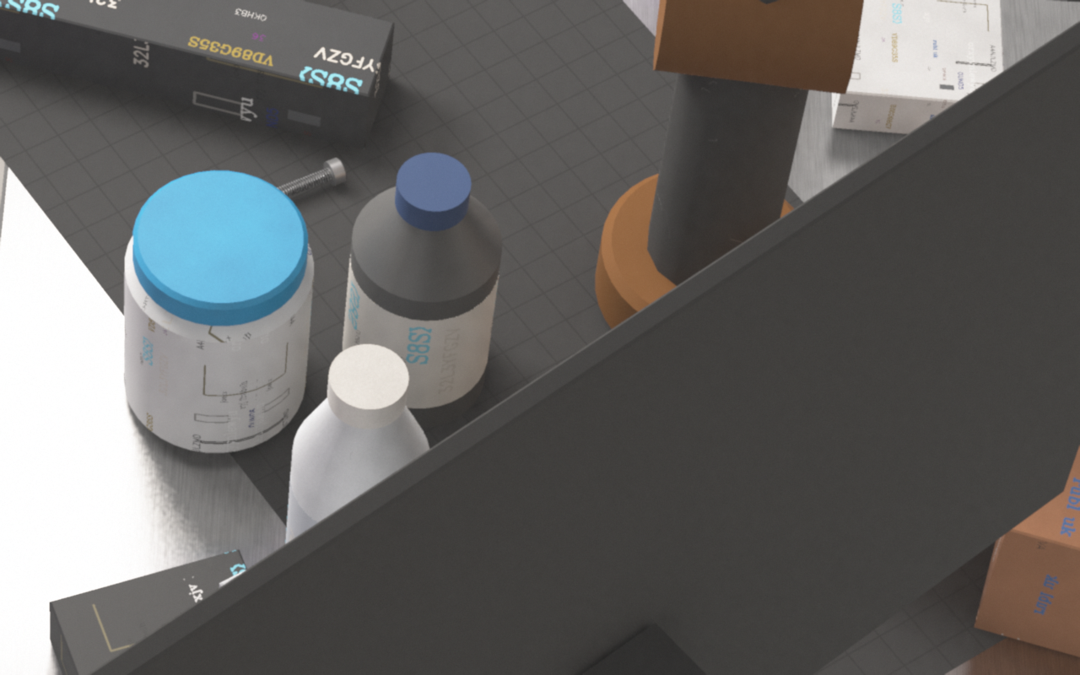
At what distance from the camera does the bottle at (427, 284) appear?
The camera is 1.64 m from the bottle at (427, 284).

Is the bolt at (311, 180) in excess of 1 m from the lens? Return a boolean.
true

How far is the jar at (217, 311) to the bolt at (311, 180)?
It's about 0.17 m.

Would point (805, 56) be farther from the viewpoint than point (587, 569)? Return a boolean.
true

